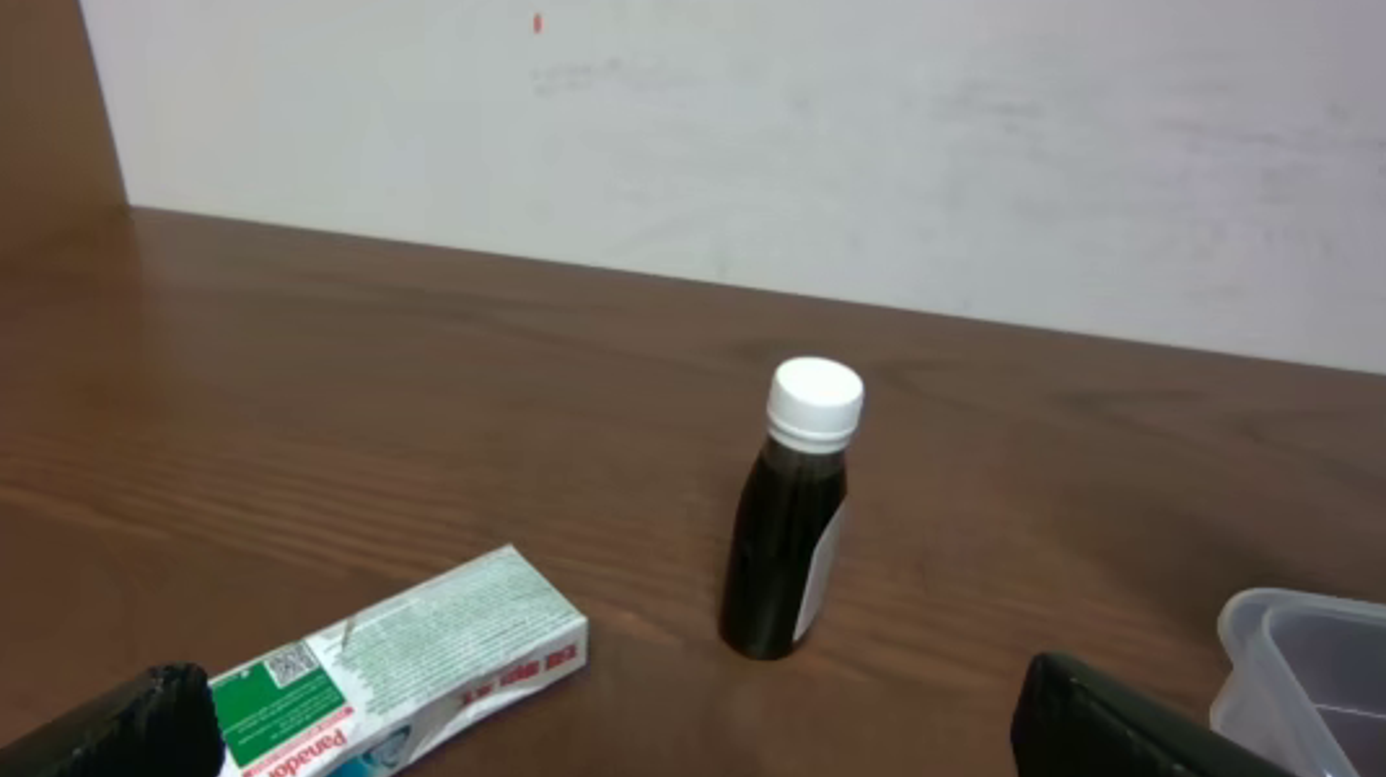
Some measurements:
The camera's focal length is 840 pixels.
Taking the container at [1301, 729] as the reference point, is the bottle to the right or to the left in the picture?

left

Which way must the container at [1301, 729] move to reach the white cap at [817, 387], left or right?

left

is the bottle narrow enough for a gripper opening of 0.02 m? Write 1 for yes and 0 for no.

0

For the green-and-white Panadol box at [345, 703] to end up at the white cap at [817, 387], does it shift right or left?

right

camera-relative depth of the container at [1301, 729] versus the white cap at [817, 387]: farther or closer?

closer

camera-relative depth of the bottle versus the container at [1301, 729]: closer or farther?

farther

